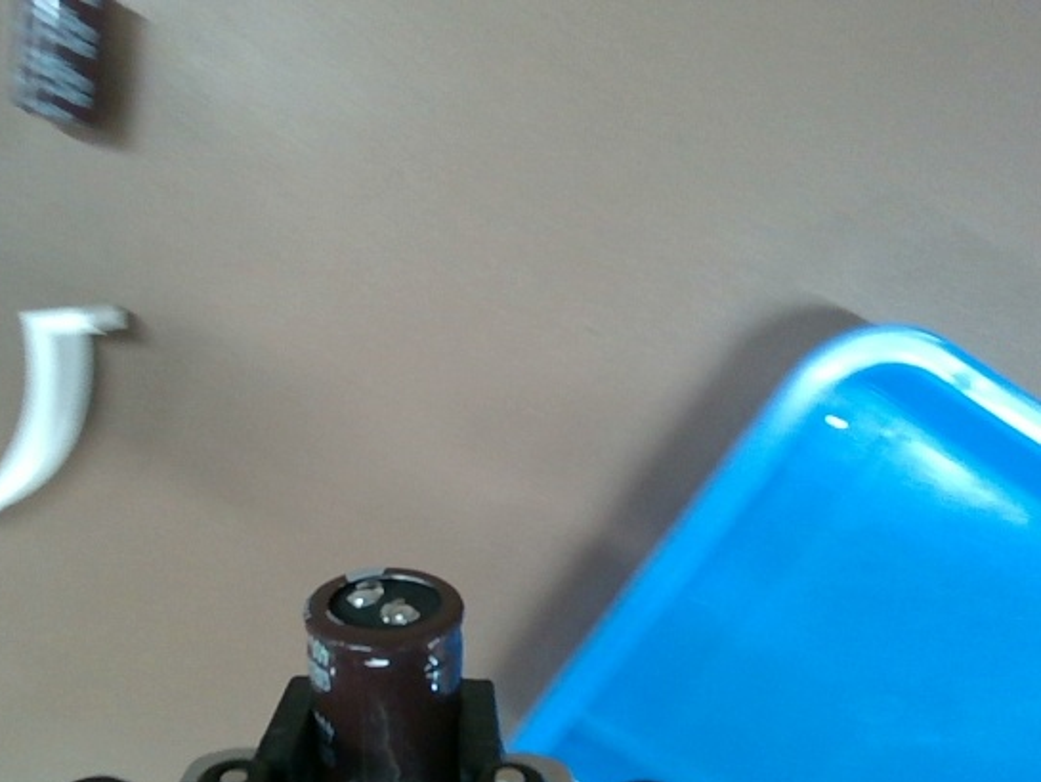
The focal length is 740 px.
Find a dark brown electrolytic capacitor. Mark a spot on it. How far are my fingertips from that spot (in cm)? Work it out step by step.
Where the fingertips would meet: at (389, 747), depth: about 16.4 cm
Dark brown electrolytic capacitor: at (384, 641), depth: about 12.7 cm
Forward = object depth - fingertip depth = 12.7 - 16.4 = -3.7 cm
Right of the fingertips: about 0.2 cm
Down from the fingertips: about -3.2 cm
Straight-line distance = sqrt(forward^2 + right^2 + down^2) = sqrt((-3.7)^2 + 0.2^2 + (-3.2)^2) = 4.9 cm
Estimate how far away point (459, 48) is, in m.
0.27
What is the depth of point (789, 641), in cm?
31.7
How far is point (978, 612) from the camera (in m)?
0.31
